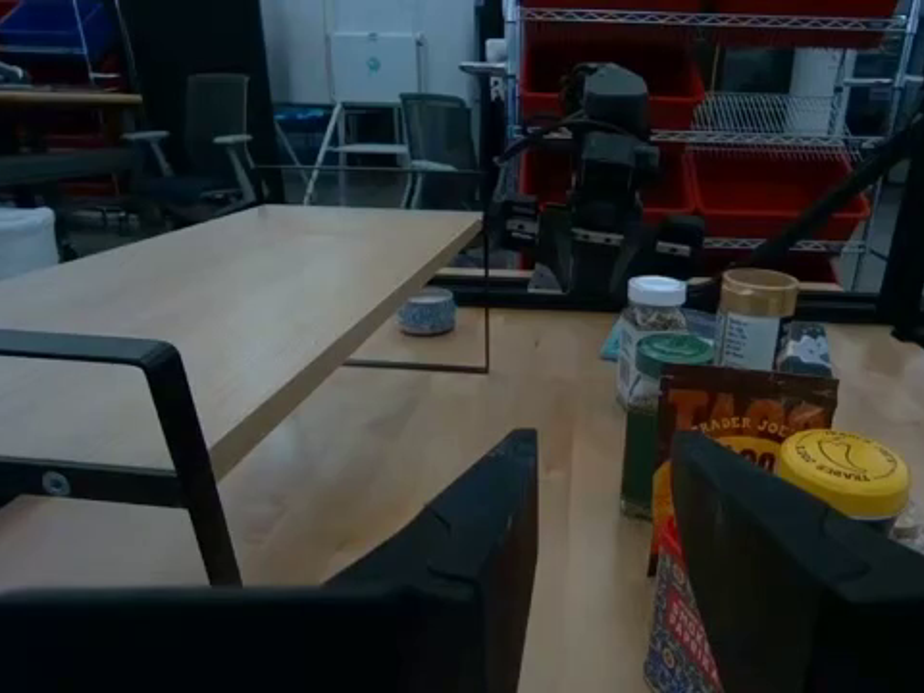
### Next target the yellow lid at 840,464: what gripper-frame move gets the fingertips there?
right 0.10 m, down 0.07 m, forward 0.11 m

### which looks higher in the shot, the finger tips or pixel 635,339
pixel 635,339

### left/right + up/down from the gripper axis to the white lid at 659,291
right 0.07 m, down 0.06 m

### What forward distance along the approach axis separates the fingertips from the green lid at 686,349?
0.24 m

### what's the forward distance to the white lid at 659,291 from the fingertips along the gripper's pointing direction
0.36 m

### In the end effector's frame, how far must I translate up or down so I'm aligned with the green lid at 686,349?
down 0.06 m

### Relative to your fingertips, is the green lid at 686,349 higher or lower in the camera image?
higher

